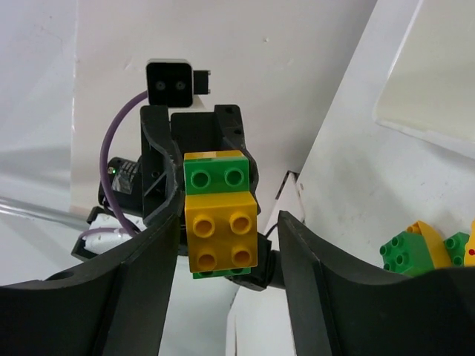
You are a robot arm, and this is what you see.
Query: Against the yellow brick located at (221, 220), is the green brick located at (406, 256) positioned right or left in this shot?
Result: right
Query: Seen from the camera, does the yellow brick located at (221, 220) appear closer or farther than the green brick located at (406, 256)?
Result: closer
